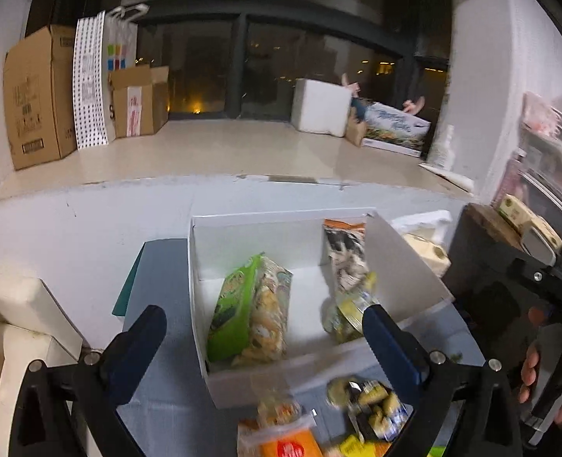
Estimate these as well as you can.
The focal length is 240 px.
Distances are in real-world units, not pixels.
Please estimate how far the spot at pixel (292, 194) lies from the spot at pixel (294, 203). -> around 2 centimeters
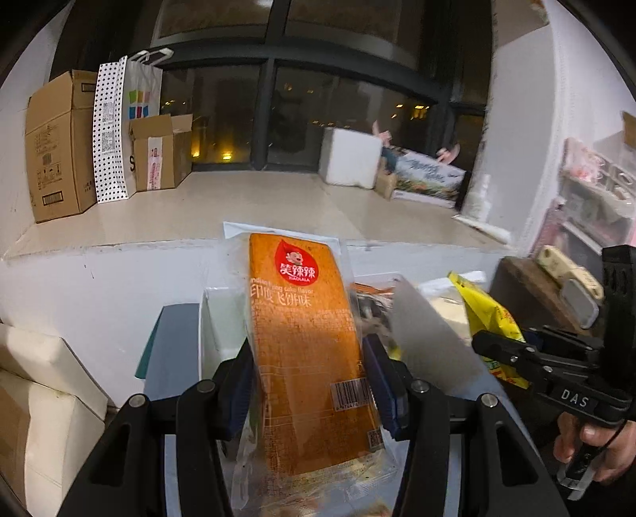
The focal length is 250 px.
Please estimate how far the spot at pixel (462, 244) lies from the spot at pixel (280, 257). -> around 54 centimeters
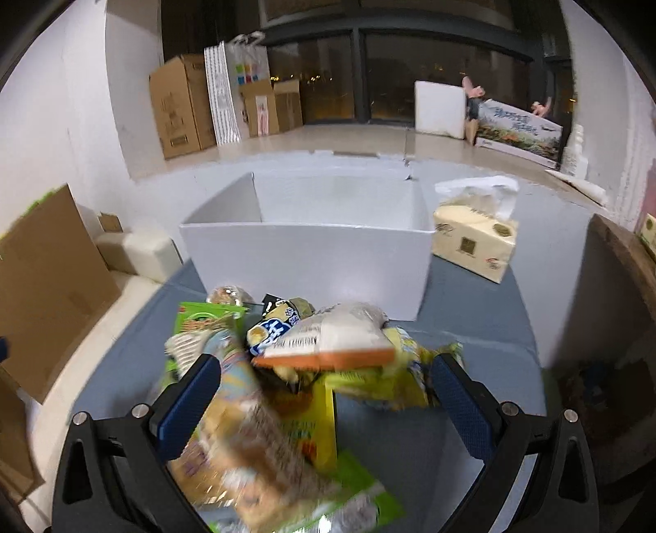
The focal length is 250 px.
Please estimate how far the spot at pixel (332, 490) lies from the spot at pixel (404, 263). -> around 20 centimeters
